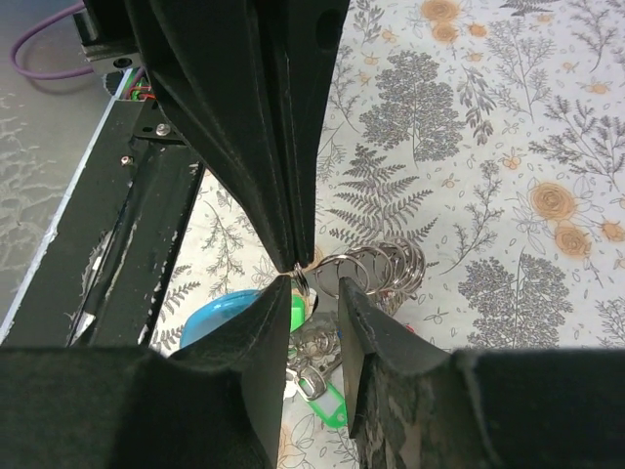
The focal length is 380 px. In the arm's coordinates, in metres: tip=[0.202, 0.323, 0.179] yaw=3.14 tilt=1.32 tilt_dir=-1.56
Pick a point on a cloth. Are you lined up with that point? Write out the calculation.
Cloth: pixel (474, 136)
Spot straight below the gripper: (314, 286)
Error right in the picture: about 0.150 m
Error up in the picture: about 0.211 m
Picture right, in the arm's axes = (cos(yaw), sin(yaw)) = (cos(3.14), sin(3.14)) = (-1.000, 0.002)
Picture up, in the arm's axes = (-sin(yaw), cos(yaw)) = (-0.002, -1.000)
Move = error right * picture right + error up * picture up = 0.150 * (-1.000, 0.002) + 0.211 * (-0.002, -1.000) = (-0.150, -0.211) m
Target = tip + move = (0.202, 0.323) + (-0.150, -0.211) = (0.052, 0.112) m
Length of the move = sqrt((-0.150)^2 + (-0.211)^2) = 0.259 m
Lined up (within 0.02 m)? 0.259 >= 0.02, so no
